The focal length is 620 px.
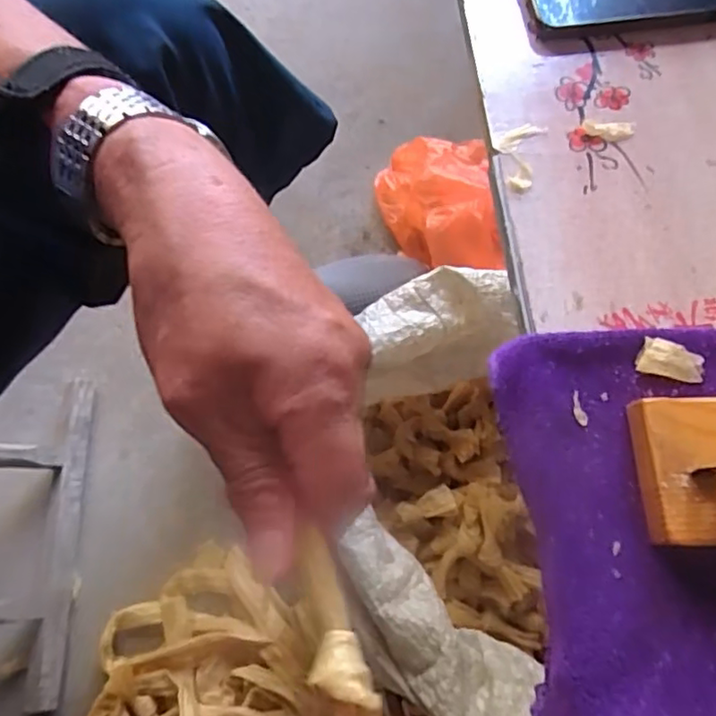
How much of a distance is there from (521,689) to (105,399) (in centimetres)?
56.5

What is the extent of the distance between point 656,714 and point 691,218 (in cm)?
18.2

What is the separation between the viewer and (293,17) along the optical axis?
90.7 centimetres

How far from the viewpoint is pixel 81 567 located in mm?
714

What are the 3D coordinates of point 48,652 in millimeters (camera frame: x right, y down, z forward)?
(-302, 279, 685)

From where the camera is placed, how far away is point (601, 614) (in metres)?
0.211

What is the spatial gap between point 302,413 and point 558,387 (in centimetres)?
9.9

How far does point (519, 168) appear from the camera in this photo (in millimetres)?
264

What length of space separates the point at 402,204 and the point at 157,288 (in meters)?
0.610

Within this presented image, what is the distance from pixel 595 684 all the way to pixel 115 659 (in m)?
0.597

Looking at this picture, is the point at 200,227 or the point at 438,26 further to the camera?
the point at 438,26

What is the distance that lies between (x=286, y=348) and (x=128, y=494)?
23.76 inches

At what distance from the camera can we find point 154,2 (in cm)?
30.8

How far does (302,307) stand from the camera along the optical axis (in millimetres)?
198

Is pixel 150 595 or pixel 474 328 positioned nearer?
pixel 474 328

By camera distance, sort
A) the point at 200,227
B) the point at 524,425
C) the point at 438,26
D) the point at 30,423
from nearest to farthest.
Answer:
the point at 200,227, the point at 524,425, the point at 30,423, the point at 438,26

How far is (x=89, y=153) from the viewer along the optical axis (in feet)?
0.686

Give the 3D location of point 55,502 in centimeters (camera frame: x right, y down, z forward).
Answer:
(-32.3, 14.6, 72.3)

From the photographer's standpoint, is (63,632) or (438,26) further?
(438,26)

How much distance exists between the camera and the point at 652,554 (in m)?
0.217

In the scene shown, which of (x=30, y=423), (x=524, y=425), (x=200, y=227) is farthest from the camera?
(x=30, y=423)

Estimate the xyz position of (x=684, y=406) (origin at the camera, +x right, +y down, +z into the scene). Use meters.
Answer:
(0.111, 0.015, 0.209)

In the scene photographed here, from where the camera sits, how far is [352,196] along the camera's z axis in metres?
0.809
